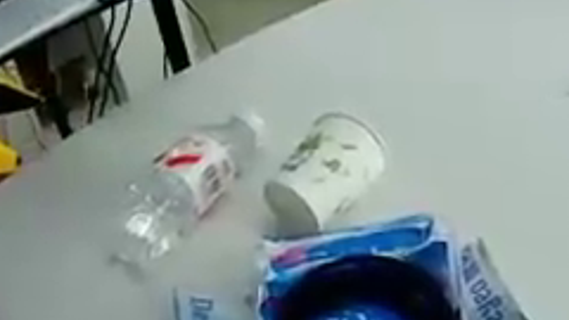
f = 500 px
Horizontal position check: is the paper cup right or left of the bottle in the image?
Right

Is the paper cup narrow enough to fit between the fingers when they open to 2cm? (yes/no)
No

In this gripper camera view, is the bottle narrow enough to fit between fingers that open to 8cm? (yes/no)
Yes

